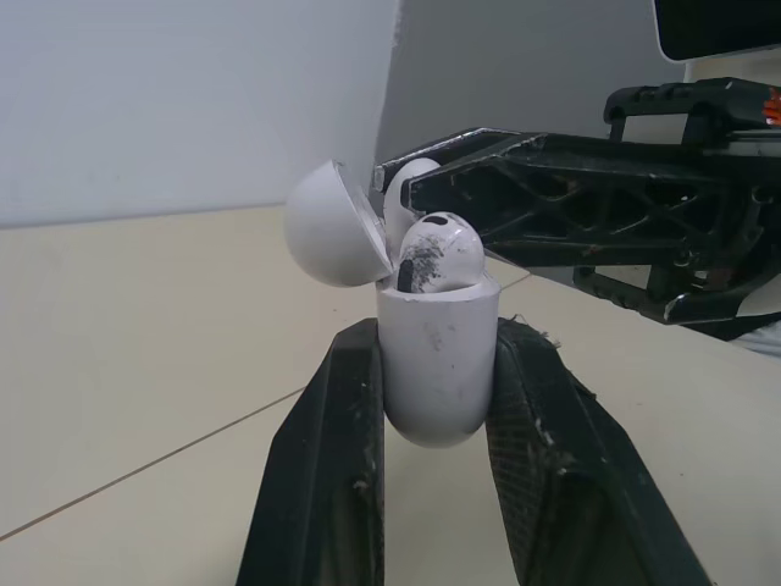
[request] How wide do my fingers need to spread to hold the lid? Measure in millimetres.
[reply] 15 millimeters
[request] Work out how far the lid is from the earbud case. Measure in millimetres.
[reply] 27 millimeters
